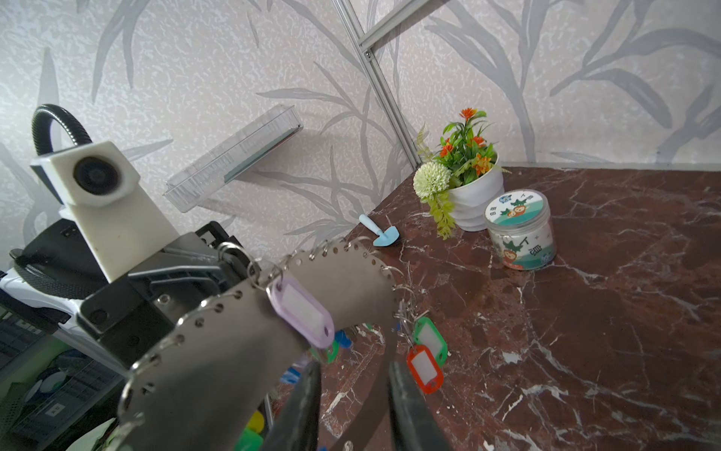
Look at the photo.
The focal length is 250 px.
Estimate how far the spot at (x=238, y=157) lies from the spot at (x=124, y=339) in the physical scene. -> around 56.7cm
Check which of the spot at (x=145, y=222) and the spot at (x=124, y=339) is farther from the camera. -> the spot at (x=145, y=222)
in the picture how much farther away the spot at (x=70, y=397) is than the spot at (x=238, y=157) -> around 89.5cm
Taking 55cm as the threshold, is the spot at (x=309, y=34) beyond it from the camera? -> yes
